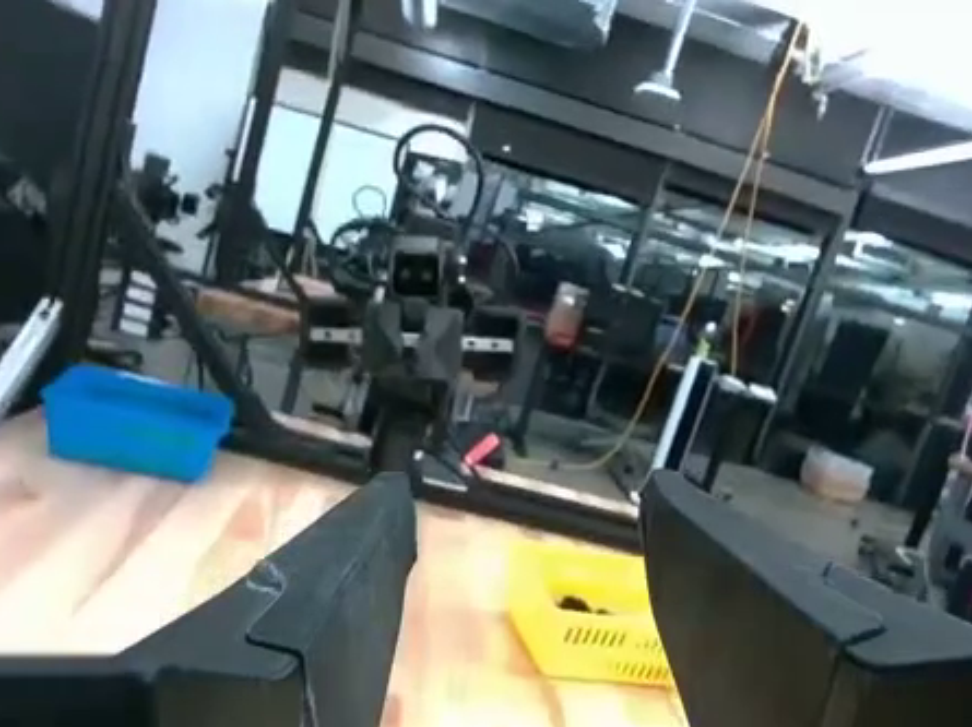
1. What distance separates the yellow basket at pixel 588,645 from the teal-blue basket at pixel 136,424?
41.5 cm
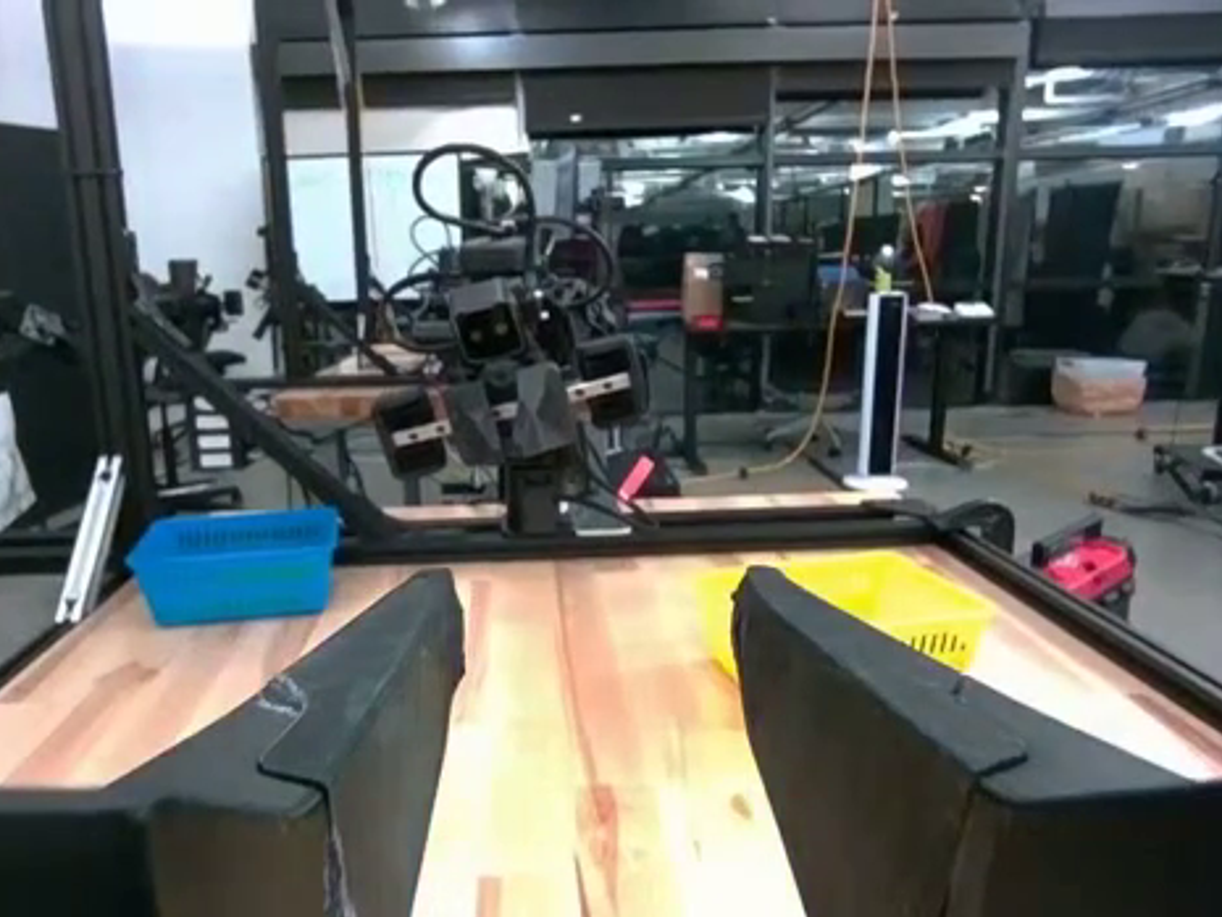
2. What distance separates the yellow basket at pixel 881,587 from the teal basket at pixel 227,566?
47.0 cm
